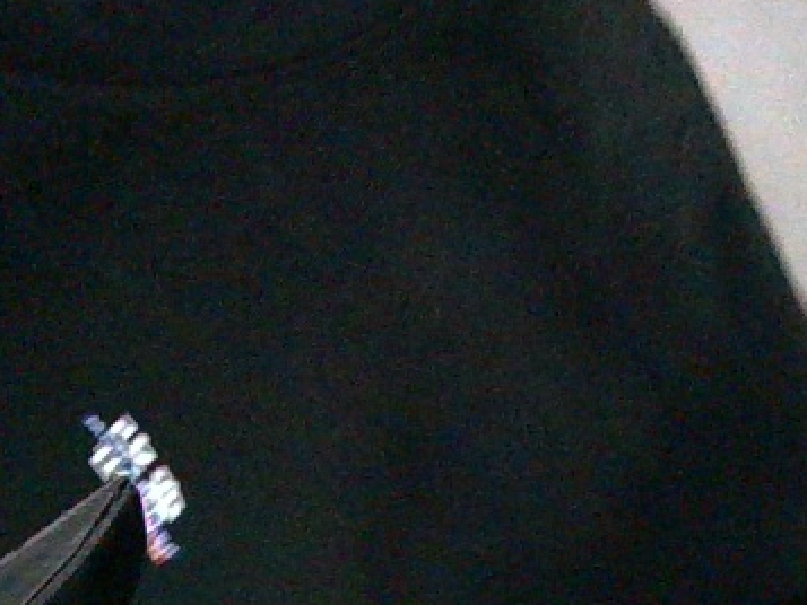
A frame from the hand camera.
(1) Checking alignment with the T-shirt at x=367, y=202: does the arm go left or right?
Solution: left
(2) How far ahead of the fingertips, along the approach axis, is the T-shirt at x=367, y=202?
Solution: 6.2 cm
